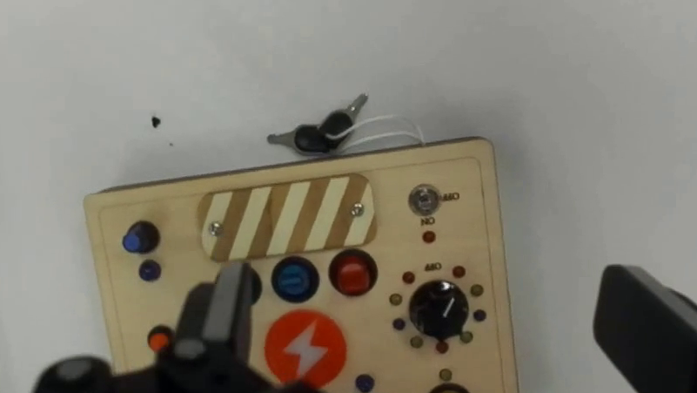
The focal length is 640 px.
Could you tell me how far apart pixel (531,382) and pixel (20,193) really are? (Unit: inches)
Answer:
Just about 11.3 in.
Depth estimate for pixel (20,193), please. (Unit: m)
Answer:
Roughly 0.334 m.
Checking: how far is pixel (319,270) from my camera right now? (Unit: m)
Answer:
I'd estimate 0.300 m.
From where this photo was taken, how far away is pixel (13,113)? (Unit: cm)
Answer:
Its depth is about 33.1 cm.
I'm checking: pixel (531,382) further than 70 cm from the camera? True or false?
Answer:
False.
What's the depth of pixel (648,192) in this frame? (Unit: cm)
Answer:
About 31.5 cm.
